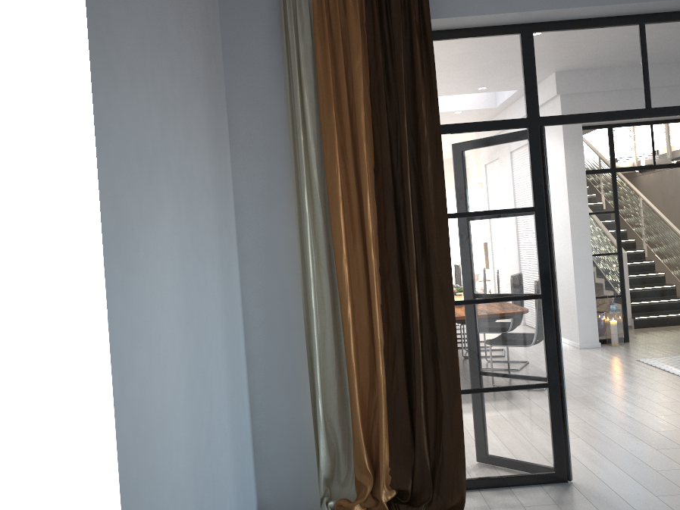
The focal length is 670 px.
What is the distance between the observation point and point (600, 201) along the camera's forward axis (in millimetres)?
8368

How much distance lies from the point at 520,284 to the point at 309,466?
1.60m

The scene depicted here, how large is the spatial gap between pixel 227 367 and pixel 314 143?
132 cm

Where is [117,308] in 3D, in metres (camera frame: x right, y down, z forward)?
(-0.52, 0.13, 1.56)

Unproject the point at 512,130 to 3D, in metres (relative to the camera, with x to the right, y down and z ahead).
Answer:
(1.01, -0.73, 3.96)

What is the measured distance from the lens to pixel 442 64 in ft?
12.9

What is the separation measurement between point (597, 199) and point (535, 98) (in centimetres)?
487

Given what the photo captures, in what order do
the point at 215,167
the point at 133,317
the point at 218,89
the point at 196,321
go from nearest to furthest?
the point at 133,317
the point at 196,321
the point at 215,167
the point at 218,89

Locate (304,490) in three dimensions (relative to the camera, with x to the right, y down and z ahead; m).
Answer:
(-0.20, 1.31, 3.75)

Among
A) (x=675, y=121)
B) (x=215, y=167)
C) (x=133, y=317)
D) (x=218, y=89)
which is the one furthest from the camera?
(x=675, y=121)

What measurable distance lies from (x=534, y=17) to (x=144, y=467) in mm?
3280

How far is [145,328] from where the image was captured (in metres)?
1.79

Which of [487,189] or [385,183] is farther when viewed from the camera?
[487,189]

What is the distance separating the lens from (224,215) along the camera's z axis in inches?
130

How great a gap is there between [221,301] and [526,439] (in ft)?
6.82

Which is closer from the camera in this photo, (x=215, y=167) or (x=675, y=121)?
(x=215, y=167)

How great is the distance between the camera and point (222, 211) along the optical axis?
3269mm

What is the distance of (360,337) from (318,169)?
95cm

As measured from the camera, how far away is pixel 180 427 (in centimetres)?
208

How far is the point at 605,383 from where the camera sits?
20.9ft

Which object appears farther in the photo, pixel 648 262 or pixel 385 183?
pixel 648 262

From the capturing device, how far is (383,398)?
11.8 feet

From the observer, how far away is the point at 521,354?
3.98 m
